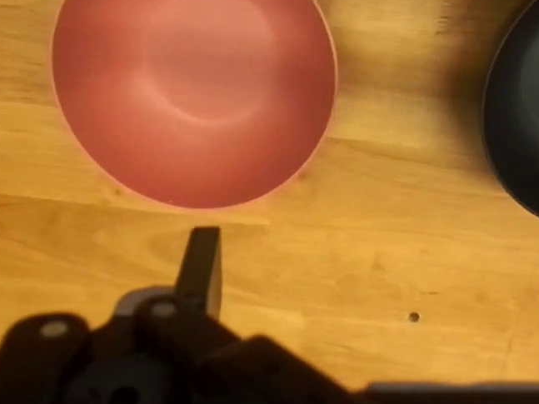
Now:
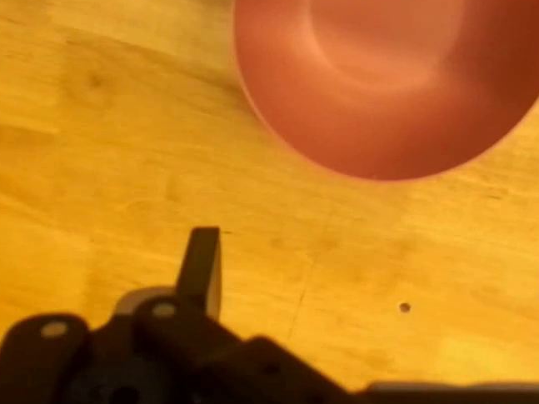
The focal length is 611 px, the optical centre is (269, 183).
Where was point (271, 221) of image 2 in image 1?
[475, 277]
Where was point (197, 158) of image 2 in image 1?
[399, 230]
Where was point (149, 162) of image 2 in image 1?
[354, 238]
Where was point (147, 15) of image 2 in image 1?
[347, 111]
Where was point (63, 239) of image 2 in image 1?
[278, 315]
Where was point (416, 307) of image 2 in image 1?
out of view
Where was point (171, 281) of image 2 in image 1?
[380, 343]
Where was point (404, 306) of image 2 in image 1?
out of view
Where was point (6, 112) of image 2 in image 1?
[221, 212]
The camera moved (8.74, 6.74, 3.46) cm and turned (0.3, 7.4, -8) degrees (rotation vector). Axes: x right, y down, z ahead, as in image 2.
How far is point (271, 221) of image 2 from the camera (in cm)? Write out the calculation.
Match in image 1: (475, 277)
Lens distortion: small
Without the rotation = (475, 277) rotated by (-0.3, -7.4, 8) degrees = (376, 299)
Parallax in x = 376 - 271 = 105 px
Pixels from centre = 376 - 269 = 107 px
Depth = (focal length * move right - pixels from centre * move ahead) / parallax = (611 * 8.74 - 107 * 3.46) / 105 = (5340.14 - 370.22) / 105 = 4969.92 / 105 = 47.3 cm
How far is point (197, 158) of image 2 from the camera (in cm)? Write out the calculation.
Match in image 1: (399, 230)
Lens distortion: small
Without the rotation = (399, 230) rotated by (-0.3, -7.4, 8) degrees = (311, 244)
Parallax in x = 311 - 197 = 114 px
Pixels from centre = 311 - 269 = 42 px
Depth = (focal length * move right - pixels from centre * move ahead) / parallax = (611 * 8.74 - 42 * 3.46) / 114 = (5340.14 - 145.32) / 114 = 5194.82 / 114 = 45.6 cm
